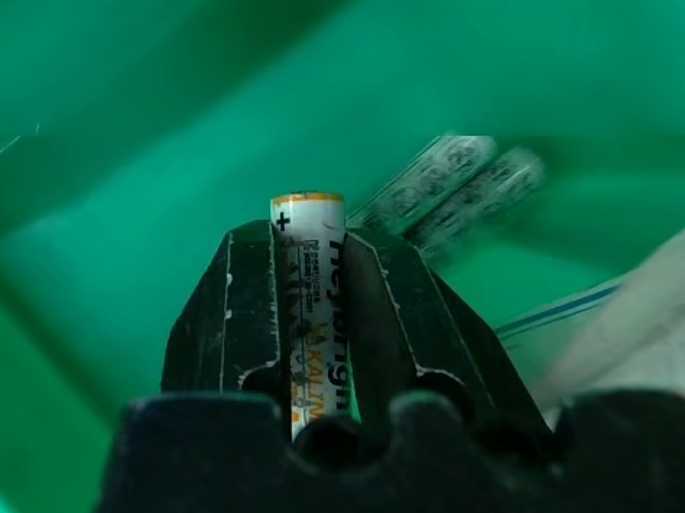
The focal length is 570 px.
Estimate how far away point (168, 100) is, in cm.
14.3
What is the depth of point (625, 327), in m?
0.072
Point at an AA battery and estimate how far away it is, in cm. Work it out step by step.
Pixel: (450, 161)
Edges: (407, 167), (439, 205)
Apparent span = √((439 − 407)² + (205 − 167)²) = 50 px
Actual span ≈ 1.1 cm
Depth = focal length × actual span ÷ apparent span = 570 × 1.1 ÷ 50 = 12.5 cm
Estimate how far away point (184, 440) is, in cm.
5.4
